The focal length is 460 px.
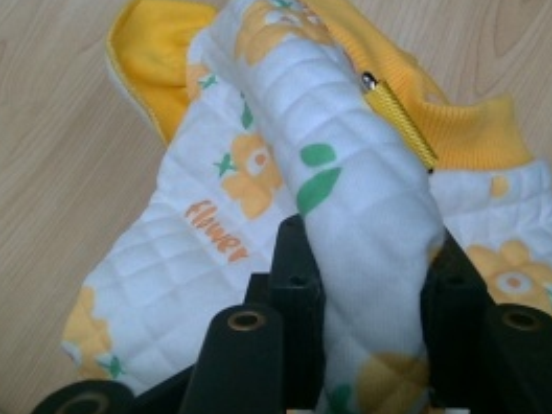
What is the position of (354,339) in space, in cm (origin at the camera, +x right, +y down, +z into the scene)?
(1.4, 2.4, 8.1)

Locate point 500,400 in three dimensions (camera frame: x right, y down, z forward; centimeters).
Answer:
(3.4, 2.9, 6.5)

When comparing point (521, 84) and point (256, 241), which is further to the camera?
point (521, 84)

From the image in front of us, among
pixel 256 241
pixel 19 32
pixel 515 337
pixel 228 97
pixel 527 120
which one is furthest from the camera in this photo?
pixel 19 32

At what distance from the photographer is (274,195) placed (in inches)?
5.24

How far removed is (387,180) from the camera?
0.275 feet

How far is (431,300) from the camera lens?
0.076 metres

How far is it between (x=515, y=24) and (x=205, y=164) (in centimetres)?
21.3

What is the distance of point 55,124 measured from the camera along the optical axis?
27.8 centimetres

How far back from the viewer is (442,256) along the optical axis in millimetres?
83

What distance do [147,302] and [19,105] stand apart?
0.739ft

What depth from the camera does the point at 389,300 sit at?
79 millimetres

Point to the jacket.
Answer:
(360, 233)

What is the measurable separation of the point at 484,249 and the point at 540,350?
6.9cm

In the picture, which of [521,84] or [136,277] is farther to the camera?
[521,84]

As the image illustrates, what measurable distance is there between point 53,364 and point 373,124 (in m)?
0.230

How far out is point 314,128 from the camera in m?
0.093

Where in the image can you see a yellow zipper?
[400,120]

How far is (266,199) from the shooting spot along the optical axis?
0.134 metres
